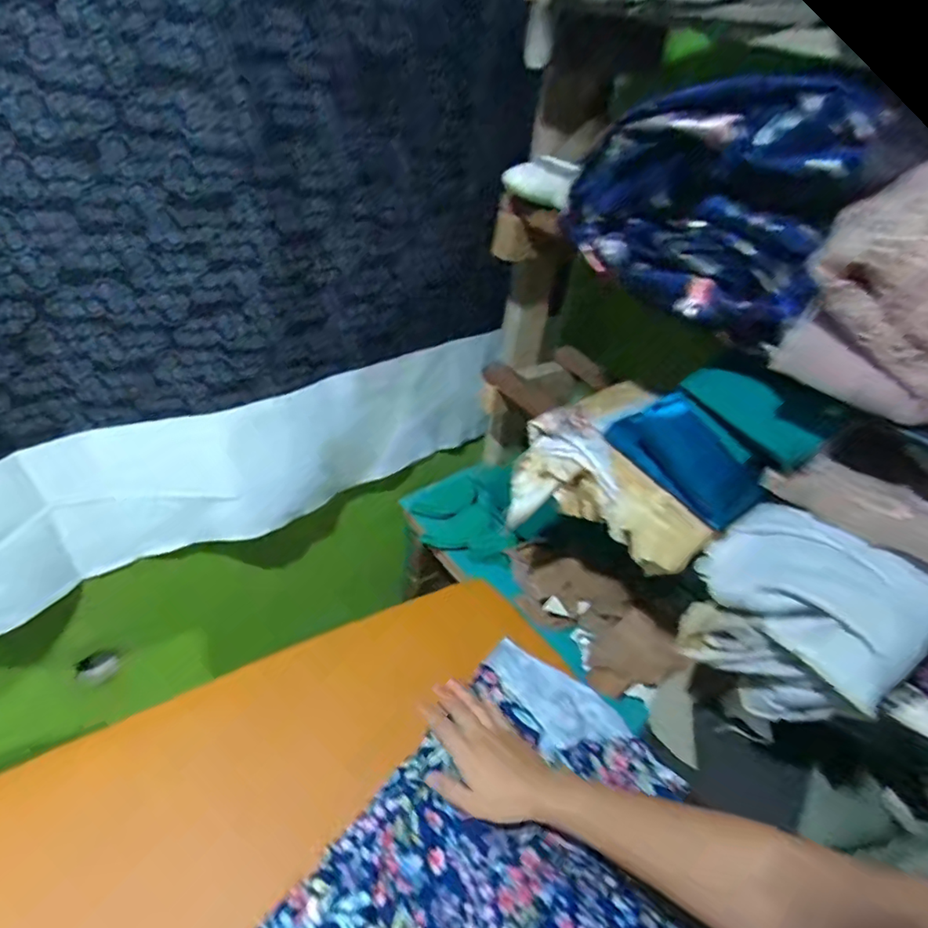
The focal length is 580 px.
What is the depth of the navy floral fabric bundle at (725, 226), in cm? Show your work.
Edges: (835, 72), (712, 330)
True size ~ 26.1 cm
Apparent size = sqrt((835 - 712)**2 + (330 - 72)**2) = 286 px
Distance = focal length * true size / apparent size = 580 * 26.1 / 286 = 52.9 cm
